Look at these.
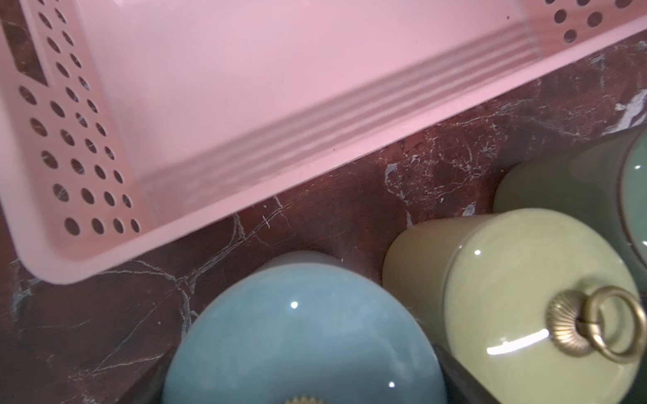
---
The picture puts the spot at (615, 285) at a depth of 11.6 cm.
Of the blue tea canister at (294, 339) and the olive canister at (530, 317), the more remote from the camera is the olive canister.
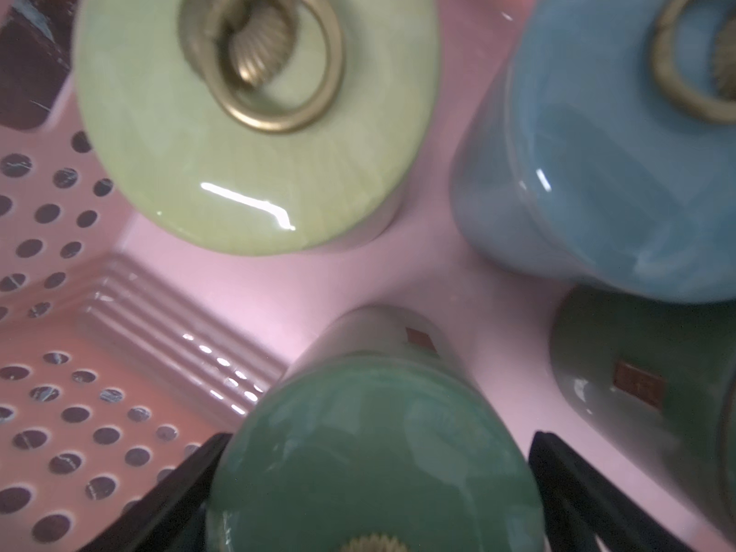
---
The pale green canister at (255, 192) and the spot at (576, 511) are 10.1 cm apart.
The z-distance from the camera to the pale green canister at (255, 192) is 6.2 cm.
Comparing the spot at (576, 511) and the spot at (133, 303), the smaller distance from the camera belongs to the spot at (576, 511).
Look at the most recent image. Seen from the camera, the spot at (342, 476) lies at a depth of 6.4 cm.
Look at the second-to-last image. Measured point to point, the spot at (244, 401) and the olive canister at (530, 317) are 10.5 cm apart.
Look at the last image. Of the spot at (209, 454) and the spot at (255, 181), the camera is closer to the spot at (255, 181).
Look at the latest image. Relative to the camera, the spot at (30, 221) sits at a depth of 12.3 cm.
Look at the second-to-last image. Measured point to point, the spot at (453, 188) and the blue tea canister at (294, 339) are 17.8 cm apart.
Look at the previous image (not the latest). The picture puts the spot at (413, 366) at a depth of 7.7 cm.
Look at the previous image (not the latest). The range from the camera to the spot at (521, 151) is 22.1 cm.
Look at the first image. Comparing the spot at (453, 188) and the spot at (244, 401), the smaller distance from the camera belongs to the spot at (244, 401).
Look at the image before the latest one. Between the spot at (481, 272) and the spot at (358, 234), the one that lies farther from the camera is the spot at (358, 234).
